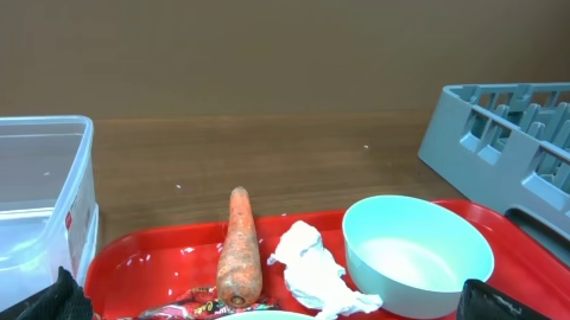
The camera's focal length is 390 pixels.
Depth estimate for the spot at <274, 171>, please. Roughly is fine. Roughly 48 cm.
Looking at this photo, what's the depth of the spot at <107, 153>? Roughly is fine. Roughly 48 cm.
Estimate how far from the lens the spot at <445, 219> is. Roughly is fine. Roughly 35 cm.
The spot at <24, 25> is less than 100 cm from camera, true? Yes.
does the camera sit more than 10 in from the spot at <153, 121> Yes.
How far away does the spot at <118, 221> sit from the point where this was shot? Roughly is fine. Roughly 37 cm.
